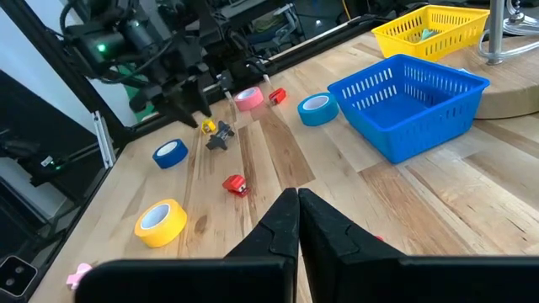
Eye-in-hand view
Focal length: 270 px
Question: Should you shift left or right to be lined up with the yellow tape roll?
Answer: left

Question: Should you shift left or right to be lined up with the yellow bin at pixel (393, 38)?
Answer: right

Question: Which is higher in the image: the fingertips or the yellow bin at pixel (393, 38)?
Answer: the yellow bin at pixel (393, 38)

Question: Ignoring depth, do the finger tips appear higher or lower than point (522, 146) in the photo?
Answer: lower

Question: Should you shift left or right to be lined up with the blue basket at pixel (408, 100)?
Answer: right

